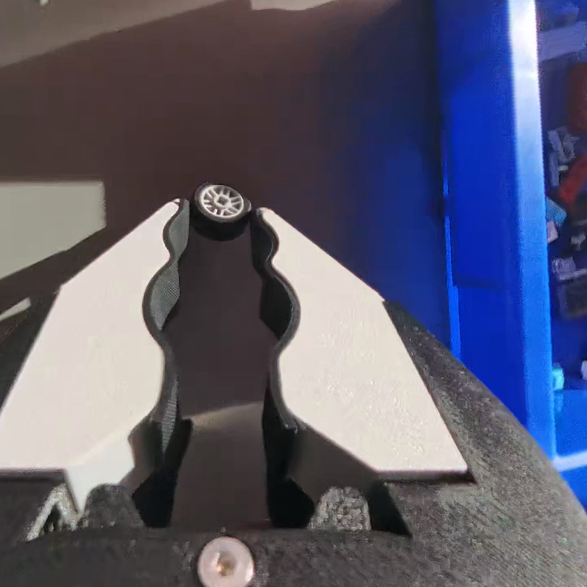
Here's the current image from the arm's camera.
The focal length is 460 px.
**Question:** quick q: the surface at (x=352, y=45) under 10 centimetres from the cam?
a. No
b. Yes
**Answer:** a

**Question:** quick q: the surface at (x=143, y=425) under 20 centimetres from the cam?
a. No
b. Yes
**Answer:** b

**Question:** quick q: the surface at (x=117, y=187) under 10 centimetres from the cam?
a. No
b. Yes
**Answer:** a

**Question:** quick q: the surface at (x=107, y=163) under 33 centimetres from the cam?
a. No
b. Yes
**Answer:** b

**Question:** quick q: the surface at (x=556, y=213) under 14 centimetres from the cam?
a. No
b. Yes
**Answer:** a

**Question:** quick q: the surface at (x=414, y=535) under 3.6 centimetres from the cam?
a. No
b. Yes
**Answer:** a

